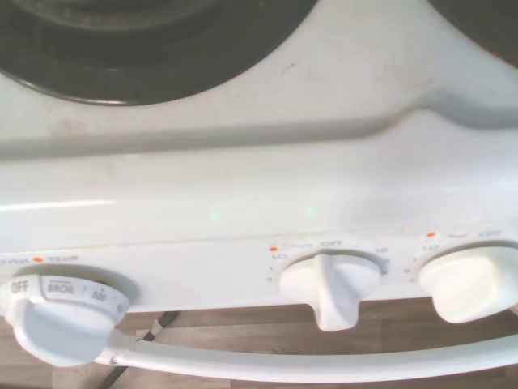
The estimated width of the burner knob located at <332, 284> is 4 centimetres.
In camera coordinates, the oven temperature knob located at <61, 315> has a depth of 22 centimetres.
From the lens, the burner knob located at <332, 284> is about 22 centimetres away.
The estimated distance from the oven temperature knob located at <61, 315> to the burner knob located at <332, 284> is 12 centimetres.
